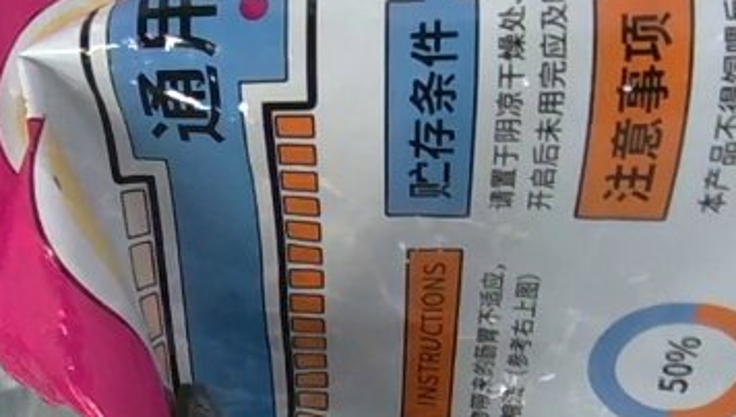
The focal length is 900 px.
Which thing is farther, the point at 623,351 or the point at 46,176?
the point at 623,351

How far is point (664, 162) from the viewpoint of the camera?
121mm

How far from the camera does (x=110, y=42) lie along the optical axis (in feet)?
0.385

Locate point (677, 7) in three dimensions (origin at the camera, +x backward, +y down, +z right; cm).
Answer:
(-11.8, -2.4, 3.6)

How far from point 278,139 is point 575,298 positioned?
0.046 m

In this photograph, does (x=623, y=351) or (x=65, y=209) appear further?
(x=623, y=351)

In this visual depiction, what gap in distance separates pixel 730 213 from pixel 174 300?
74 mm

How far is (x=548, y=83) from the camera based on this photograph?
11.9 centimetres

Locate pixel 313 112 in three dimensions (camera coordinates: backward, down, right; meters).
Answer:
(-0.119, -0.013, -0.008)

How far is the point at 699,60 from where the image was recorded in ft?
0.387

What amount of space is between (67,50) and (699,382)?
0.097 metres

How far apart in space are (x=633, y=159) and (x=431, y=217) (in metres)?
0.026

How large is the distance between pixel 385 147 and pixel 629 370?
4.6cm

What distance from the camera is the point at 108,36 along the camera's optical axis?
0.118 meters

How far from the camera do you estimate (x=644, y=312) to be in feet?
0.419

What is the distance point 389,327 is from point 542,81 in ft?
0.127

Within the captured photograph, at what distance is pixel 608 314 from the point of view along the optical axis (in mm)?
128

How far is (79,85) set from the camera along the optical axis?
118mm

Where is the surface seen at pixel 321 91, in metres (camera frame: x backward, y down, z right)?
(-0.119, -0.015, -0.007)

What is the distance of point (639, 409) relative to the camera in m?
0.131
